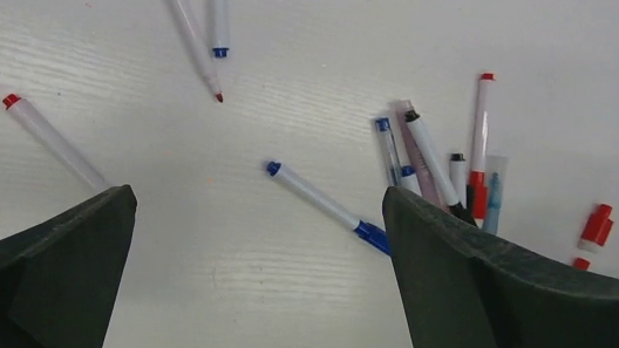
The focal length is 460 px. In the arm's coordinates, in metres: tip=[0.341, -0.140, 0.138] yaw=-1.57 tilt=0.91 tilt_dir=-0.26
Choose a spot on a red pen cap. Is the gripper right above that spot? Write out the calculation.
Red pen cap: at (597, 227)
Going straight down, the gripper lands at: (197, 169)
Gap right in the picture ≈ 0.319 m
Gap up in the picture ≈ -0.056 m
Picture right, in the arm's axes = (cos(yaw), sin(yaw)) = (cos(-1.57), sin(-1.57)) = (0.001, -1.000)
Picture up, in the arm's axes = (-sin(yaw), cos(yaw)) = (1.000, 0.001)
Move = gap right × picture right + gap up × picture up = 0.319 × (0.001, -1.000) + (-0.056) × (1.000, 0.001) = (-0.056, -0.319) m
Goal = tip + move = (0.341, -0.140) + (-0.056, -0.319) = (0.285, -0.459) m
Distance to move = √((-0.056)² + (-0.319)²) = 0.324 m
Lined up (within 0.02 m)? 0.324 ≥ 0.02, so no
